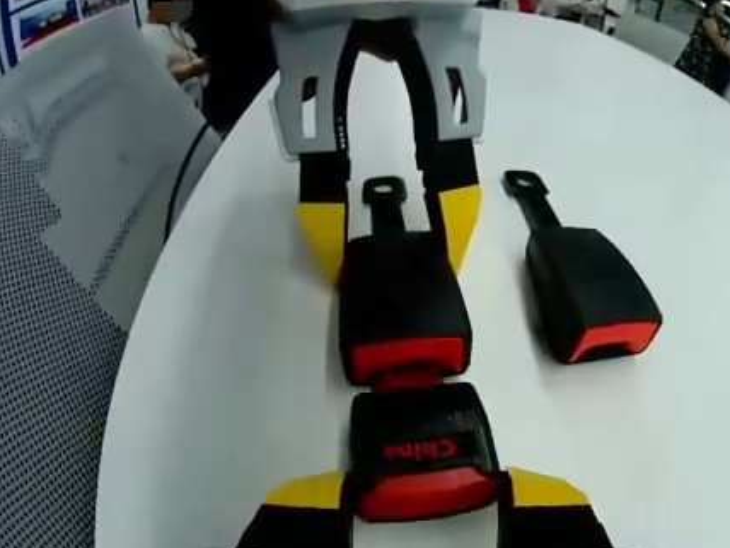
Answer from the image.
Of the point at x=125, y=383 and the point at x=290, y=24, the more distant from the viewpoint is the point at x=125, y=383.
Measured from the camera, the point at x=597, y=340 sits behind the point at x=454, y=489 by 3.8 cm.
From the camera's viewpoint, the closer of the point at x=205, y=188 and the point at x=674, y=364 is the point at x=674, y=364.
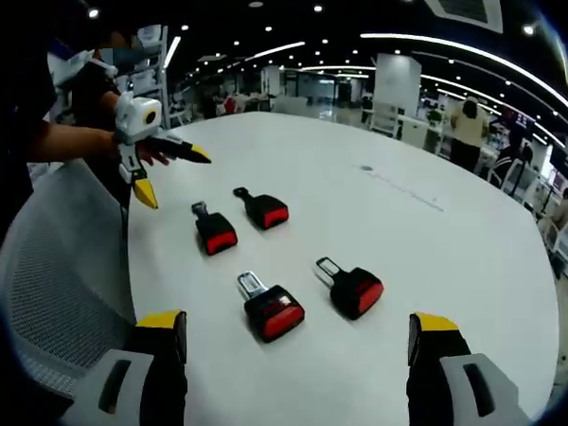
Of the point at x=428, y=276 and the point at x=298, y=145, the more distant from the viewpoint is the point at x=298, y=145.
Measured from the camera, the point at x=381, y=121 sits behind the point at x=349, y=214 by 216.7 cm.
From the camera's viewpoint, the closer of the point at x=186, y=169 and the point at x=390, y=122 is the point at x=186, y=169.
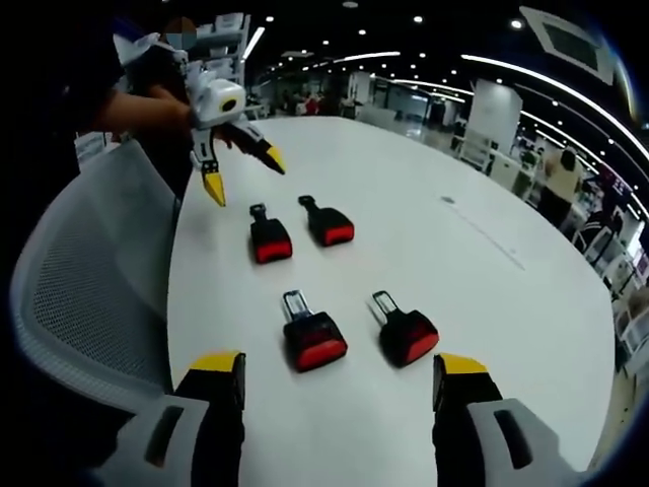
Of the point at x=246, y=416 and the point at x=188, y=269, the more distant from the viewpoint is the point at x=188, y=269.
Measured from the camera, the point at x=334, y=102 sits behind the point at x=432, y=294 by 445.8 cm.
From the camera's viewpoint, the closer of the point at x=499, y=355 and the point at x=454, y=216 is the point at x=499, y=355.
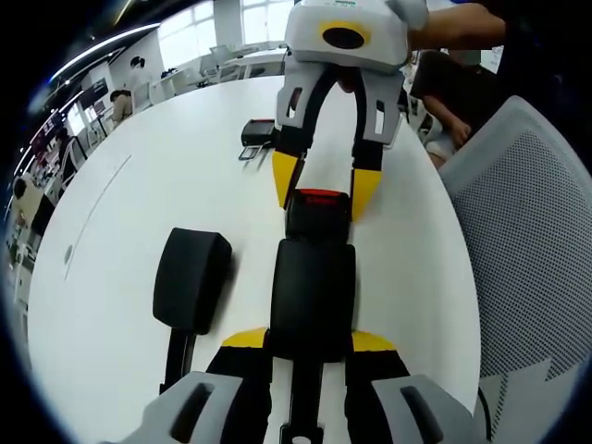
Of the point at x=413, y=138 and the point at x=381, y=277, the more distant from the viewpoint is the point at x=413, y=138.
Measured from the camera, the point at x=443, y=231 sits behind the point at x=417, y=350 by 5.5 cm.
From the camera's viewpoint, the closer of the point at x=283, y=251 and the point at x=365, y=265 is the point at x=283, y=251.
